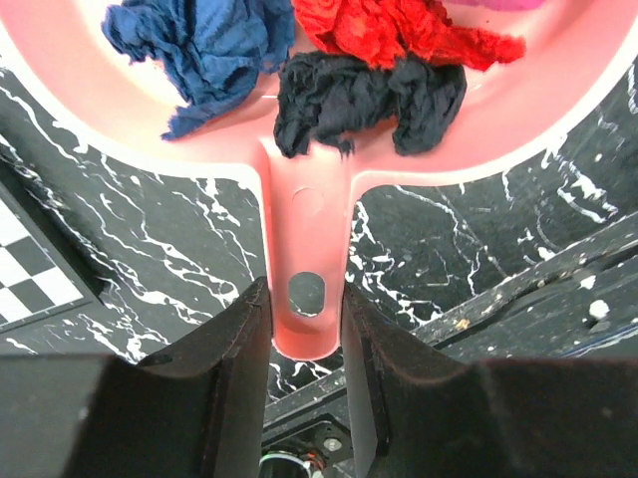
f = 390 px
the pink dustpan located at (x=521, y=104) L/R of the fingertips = right
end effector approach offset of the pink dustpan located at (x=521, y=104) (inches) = 0.3
